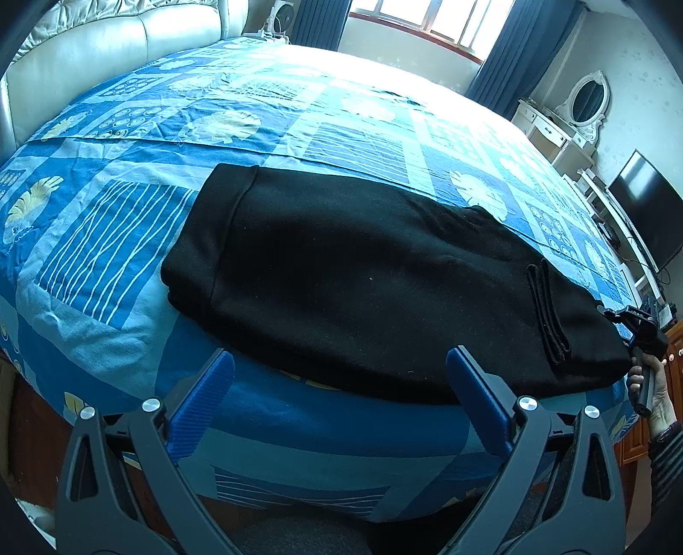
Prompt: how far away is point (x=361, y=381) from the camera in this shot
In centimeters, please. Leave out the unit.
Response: 14.8

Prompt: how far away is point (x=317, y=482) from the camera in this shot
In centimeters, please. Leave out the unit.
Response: 14.0

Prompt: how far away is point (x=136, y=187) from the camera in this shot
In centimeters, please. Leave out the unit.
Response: 20.8

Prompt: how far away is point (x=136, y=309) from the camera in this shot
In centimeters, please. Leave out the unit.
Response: 14.5

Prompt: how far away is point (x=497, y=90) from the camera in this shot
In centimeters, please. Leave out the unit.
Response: 198.3

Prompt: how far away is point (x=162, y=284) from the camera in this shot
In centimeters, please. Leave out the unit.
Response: 16.2

